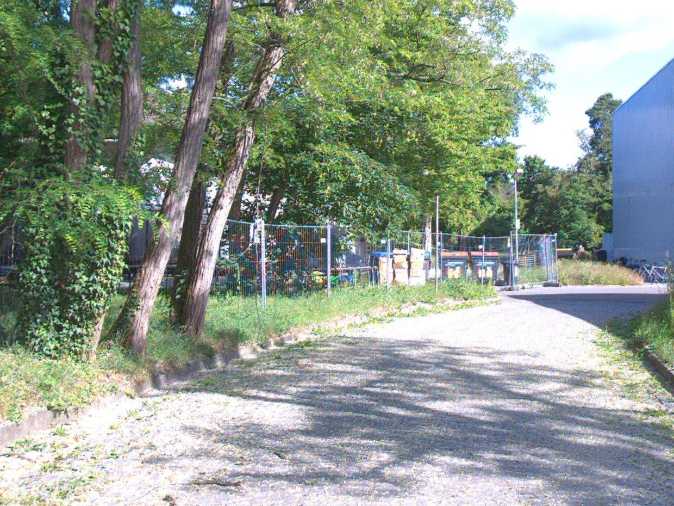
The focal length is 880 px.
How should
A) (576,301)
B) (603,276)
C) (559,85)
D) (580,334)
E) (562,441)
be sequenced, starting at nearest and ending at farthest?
(562,441), (580,334), (559,85), (576,301), (603,276)

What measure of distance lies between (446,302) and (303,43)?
14.6 metres

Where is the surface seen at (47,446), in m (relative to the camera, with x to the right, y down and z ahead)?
(-2.31, 1.48, 7.05)

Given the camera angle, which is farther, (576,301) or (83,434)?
(576,301)

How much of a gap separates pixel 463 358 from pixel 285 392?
3.61 metres

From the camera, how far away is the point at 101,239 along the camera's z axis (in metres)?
8.42

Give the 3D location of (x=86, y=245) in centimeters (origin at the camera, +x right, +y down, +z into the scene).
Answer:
(-240, -7, 848)

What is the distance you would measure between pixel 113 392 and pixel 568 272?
3227 centimetres

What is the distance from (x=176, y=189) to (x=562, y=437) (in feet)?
17.5

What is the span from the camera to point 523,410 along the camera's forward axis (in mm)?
8288

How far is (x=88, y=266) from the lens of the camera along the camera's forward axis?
906cm

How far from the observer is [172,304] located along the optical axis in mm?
13023

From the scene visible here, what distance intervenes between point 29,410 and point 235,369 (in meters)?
4.11

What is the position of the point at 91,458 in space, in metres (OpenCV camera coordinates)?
(-1.84, 1.48, 6.64)

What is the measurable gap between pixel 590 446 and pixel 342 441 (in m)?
1.94

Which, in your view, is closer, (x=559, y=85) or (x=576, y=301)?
(x=559, y=85)

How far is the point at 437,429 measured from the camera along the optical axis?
739cm

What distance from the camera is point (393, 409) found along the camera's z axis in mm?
8215

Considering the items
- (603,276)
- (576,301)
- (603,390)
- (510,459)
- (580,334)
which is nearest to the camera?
(510,459)

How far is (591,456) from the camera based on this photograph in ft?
21.1

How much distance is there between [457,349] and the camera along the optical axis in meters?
13.2

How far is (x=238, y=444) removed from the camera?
6.89 m

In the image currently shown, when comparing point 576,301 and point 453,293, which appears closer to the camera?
point 576,301
